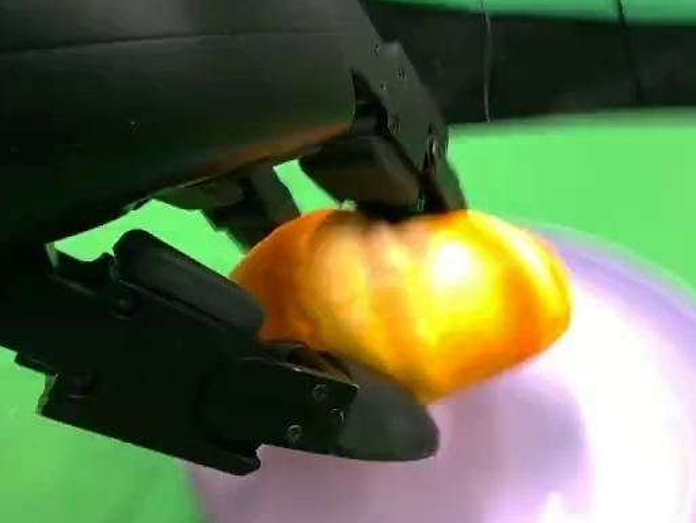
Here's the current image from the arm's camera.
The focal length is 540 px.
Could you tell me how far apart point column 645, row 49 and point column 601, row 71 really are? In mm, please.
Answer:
63 mm
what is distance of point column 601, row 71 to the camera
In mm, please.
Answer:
809 mm
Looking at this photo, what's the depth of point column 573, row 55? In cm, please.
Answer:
81.9 cm
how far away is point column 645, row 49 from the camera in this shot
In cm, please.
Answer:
77.6 cm
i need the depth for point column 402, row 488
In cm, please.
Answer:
17.5 cm
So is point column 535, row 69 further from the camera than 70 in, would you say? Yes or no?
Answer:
no
